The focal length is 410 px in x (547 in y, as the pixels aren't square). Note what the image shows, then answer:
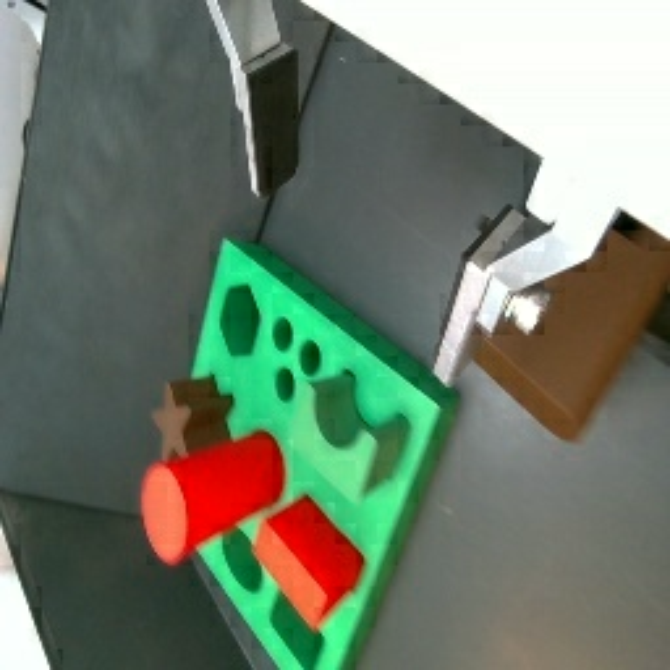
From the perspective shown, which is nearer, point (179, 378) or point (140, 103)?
point (140, 103)

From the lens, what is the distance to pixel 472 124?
0.997ft

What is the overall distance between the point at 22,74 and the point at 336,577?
804mm

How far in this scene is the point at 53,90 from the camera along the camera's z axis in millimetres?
346

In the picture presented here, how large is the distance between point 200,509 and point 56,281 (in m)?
0.255

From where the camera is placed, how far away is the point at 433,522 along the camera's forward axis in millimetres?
328

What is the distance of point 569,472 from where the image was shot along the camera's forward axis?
0.274m

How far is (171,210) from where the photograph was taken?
39.5cm

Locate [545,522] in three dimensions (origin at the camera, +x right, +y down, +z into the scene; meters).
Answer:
(0.152, 0.096, 0.283)

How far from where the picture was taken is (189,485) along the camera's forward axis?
0.903 ft

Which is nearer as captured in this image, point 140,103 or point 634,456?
point 634,456

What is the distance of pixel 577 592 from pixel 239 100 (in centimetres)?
30.5

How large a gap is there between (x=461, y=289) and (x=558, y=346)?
0.105 m

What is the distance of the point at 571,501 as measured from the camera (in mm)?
273

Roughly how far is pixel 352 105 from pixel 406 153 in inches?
2.56

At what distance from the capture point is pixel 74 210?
0.381 meters

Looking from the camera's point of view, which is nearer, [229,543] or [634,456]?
[634,456]

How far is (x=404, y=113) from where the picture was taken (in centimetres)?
33.4

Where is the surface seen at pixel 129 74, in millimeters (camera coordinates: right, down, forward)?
(-171, -171, 350)

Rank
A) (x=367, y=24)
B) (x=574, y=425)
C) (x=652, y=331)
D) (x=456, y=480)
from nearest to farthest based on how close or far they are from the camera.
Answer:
1. (x=367, y=24)
2. (x=574, y=425)
3. (x=652, y=331)
4. (x=456, y=480)

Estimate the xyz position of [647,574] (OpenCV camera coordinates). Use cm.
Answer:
(19.8, 11.0, 25.2)

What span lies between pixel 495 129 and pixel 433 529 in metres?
0.234

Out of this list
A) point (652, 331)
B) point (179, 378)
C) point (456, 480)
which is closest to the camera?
point (652, 331)
